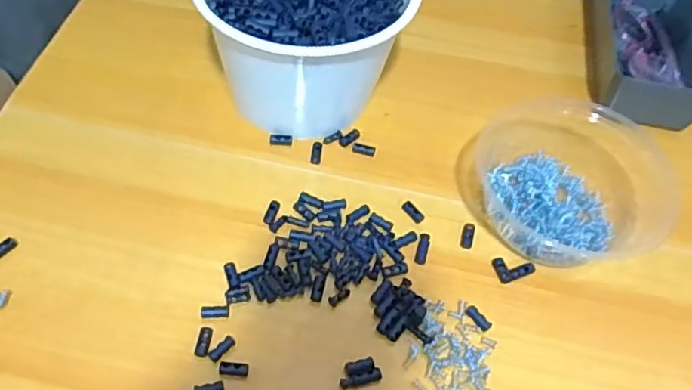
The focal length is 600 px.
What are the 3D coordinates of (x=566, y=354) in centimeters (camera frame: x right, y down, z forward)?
(14.7, 10.6, 41.1)

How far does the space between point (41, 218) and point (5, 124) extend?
0.329 ft

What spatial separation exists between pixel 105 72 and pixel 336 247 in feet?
0.91

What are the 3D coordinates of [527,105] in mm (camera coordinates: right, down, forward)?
(159, -79, 542)

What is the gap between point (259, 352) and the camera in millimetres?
386

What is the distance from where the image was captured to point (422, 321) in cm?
40.4

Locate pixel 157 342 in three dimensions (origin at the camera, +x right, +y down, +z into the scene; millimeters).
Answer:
(-122, 96, 383)

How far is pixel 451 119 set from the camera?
0.53 m

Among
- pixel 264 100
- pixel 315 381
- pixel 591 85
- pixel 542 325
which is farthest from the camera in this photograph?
pixel 591 85

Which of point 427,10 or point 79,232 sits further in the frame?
point 427,10

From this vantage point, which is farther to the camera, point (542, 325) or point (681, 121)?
point (681, 121)

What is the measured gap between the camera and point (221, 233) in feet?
1.42

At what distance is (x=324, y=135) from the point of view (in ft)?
1.62

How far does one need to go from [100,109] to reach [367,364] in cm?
30.6

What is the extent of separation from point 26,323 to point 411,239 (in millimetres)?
271

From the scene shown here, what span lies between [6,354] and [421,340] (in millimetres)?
270

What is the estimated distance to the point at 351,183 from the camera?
46.7 cm

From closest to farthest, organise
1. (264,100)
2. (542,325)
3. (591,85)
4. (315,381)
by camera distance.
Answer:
(315,381) < (542,325) < (264,100) < (591,85)

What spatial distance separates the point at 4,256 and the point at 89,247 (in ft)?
0.18

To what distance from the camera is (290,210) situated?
44.9 centimetres

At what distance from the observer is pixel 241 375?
37.6cm

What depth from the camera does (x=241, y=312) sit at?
40.0 centimetres

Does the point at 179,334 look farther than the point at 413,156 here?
No
